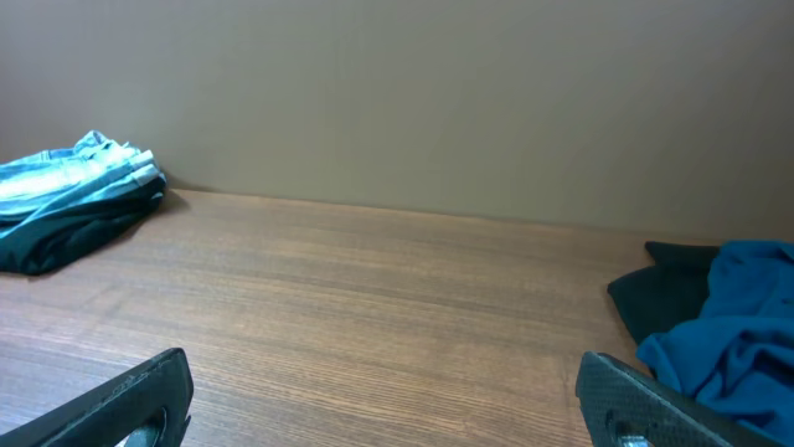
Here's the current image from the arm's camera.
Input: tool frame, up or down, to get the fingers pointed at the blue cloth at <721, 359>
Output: Down.
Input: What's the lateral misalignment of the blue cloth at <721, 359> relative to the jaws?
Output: 222 millimeters right.
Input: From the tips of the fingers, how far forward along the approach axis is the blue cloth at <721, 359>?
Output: ~138 millimeters.
